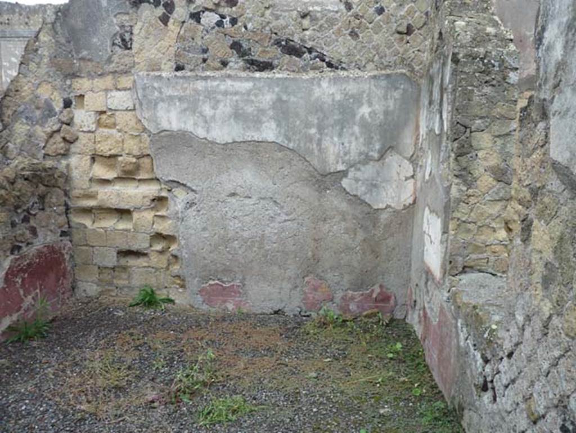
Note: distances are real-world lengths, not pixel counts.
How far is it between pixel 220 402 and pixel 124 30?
286 cm

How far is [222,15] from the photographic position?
3932 mm

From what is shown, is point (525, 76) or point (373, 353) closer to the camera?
point (373, 353)

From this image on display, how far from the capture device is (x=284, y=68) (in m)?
3.92

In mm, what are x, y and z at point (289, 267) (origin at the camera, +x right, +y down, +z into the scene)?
(11, 402, 4086)

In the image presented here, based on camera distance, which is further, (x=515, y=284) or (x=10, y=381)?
(x=10, y=381)

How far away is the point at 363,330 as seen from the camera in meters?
3.87

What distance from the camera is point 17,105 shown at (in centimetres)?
406

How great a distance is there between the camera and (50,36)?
13.1 feet

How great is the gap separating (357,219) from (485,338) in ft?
6.17

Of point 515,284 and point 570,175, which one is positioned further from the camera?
point 515,284

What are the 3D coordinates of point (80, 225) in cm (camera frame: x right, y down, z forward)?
(-173, 7, 428)

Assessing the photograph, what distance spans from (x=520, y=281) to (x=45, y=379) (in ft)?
9.02

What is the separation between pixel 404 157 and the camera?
389 centimetres

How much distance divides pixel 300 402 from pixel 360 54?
251cm

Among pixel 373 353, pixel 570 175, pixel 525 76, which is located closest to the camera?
pixel 570 175

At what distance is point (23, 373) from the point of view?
3195 millimetres

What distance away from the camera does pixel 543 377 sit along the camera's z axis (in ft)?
5.18

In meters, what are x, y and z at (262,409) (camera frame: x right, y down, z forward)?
(-0.14, 1.06, 2.83)

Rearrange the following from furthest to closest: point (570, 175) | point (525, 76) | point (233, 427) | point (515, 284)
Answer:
point (525, 76), point (233, 427), point (515, 284), point (570, 175)

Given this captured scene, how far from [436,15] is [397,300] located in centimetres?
211

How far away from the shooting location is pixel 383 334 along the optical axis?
3.79 meters

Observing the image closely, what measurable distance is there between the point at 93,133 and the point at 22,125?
53 cm
